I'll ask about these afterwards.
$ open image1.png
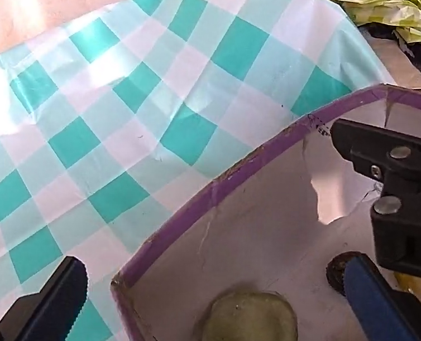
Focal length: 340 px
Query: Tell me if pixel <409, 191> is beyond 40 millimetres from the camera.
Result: Yes.
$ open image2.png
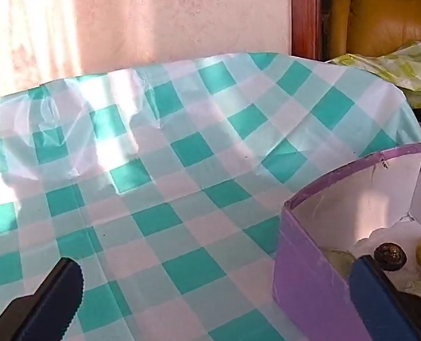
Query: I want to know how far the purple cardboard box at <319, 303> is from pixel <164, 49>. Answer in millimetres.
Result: About 854 millimetres.
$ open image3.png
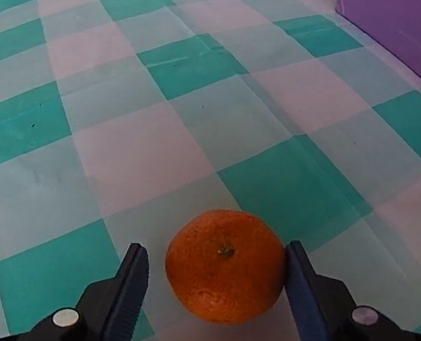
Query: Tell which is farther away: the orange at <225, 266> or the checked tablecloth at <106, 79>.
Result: The checked tablecloth.
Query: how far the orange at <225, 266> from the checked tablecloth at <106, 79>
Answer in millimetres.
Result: About 151 millimetres.
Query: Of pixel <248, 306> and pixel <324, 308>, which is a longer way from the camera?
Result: Pixel <248, 306>.
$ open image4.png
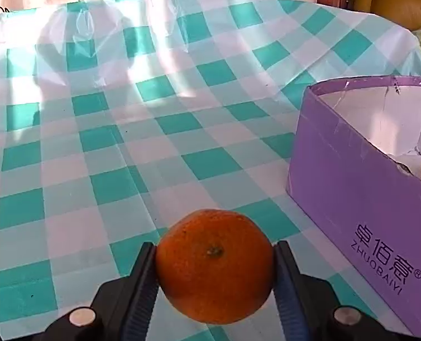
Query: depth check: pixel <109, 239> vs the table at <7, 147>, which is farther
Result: The table at <7, 147>.
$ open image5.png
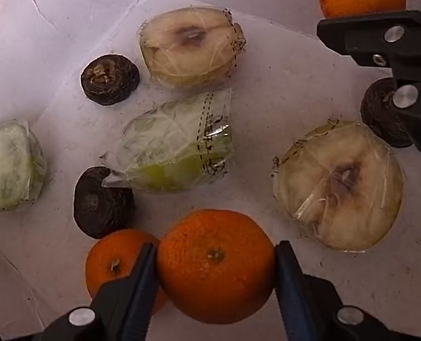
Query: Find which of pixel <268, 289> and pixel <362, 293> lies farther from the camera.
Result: Pixel <362, 293>.
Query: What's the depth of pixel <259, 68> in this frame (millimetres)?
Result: About 214 millimetres.
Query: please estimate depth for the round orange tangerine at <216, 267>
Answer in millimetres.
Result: About 101 millimetres.
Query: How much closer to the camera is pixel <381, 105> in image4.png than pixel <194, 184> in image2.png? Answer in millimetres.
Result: 148 millimetres.
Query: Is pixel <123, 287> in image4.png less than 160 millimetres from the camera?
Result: Yes.
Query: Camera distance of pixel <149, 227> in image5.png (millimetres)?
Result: About 186 millimetres.
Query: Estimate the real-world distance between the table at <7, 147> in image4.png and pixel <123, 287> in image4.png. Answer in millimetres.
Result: About 431 millimetres.
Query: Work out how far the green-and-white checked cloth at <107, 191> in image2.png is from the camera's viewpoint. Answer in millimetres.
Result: About 519 millimetres.
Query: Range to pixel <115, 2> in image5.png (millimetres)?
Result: About 244 millimetres.
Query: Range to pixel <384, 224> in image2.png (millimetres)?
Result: About 406 millimetres.
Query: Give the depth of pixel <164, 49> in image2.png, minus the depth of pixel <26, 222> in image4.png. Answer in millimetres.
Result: 629 millimetres.
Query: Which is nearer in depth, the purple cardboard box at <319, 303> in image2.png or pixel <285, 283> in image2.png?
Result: The purple cardboard box at <319, 303> in image2.png.
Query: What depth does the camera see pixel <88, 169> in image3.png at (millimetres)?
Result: About 161 millimetres.
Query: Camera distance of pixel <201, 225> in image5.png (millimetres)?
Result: About 110 millimetres.
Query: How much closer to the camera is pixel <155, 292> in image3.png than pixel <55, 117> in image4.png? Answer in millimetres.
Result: 368 millimetres.
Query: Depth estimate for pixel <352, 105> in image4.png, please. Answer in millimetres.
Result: About 360 millimetres.
